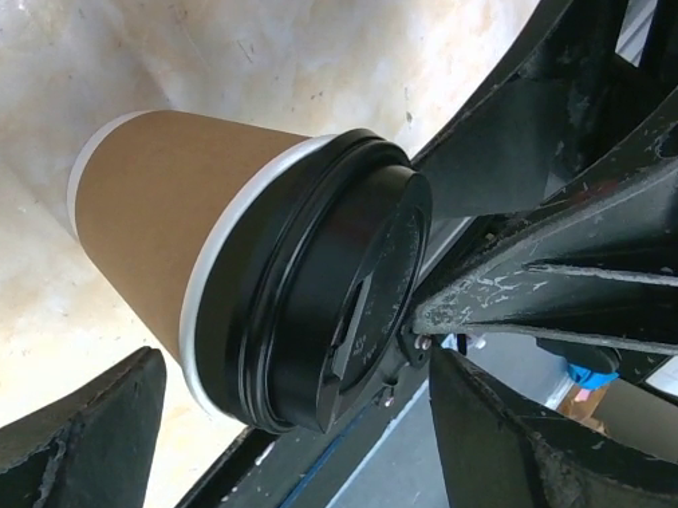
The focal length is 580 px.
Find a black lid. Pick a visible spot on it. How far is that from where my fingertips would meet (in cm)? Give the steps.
Where the fingertips would meet: at (295, 359), depth ≈ 14.9 cm
Black lid: at (311, 280), depth ≈ 13.3 cm
Forward = object depth - fingertip depth = 13.3 - 14.9 = -1.6 cm
Right of the fingertips ≈ 0.4 cm
Down from the fingertips ≈ -2.0 cm
Distance = √(forward² + right² + down²) = √((-1.6)² + 0.4² + (-2.0)²) = 2.6 cm
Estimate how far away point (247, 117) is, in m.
0.242
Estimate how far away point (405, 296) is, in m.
0.182
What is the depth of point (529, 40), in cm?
18.0
